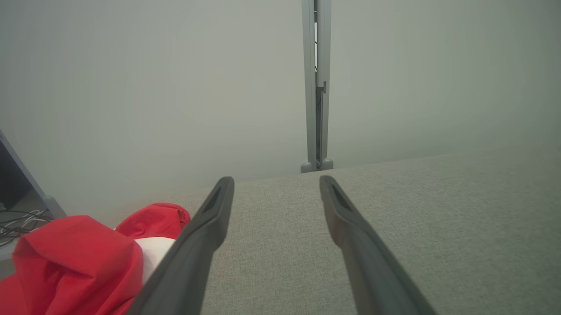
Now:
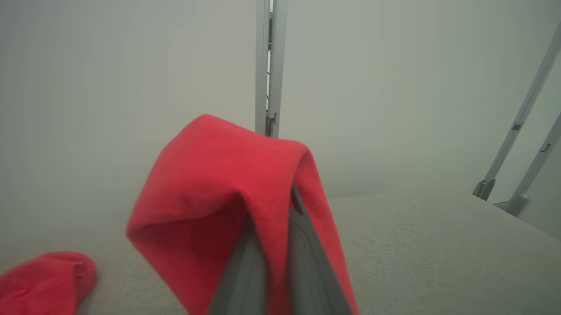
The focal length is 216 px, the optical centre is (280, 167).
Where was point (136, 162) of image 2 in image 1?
[203, 142]
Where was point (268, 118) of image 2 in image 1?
[317, 88]
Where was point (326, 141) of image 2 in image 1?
[380, 106]
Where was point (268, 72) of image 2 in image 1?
[315, 41]
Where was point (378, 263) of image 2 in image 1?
[447, 211]
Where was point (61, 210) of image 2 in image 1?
[147, 188]
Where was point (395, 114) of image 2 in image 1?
[458, 68]
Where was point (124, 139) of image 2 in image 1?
[192, 122]
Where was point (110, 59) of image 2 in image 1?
[175, 51]
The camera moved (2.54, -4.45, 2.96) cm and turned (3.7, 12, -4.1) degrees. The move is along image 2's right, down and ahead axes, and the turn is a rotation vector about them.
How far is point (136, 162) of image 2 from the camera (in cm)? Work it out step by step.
Same point in image 1: (203, 142)
Lens distortion: small
Without the rotation = (203, 142) rotated by (-3.7, -12, 4.1) degrees = (150, 147)
Shift in y = 147 - 162 = -15 px
Pixels from centre = 147 - 167 = -20 px
Depth = (focal length × move down - pixels from centre × move ahead) / shift = (216 × (-4.45) - (-20) × 2.96) / (-15) = (-961.2 - (-59.2)) / (-15) = -902 / (-15) = 60.1 cm
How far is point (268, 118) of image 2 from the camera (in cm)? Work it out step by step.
Same point in image 1: (317, 88)
Lens distortion: small
Without the rotation = (317, 88) rotated by (-3.7, -12, 4.1) degrees = (276, 106)
Shift in y = 106 - 118 = -12 px
Pixels from centre = 106 - 167 = -61 px
Depth = (focal length × move down - pixels from centre × move ahead) / shift = (216 × (-4.45) - (-61) × 2.96) / (-12) = (-961.2 - (-180.56)) / (-12) = -780.64 / (-12) = 65.1 cm
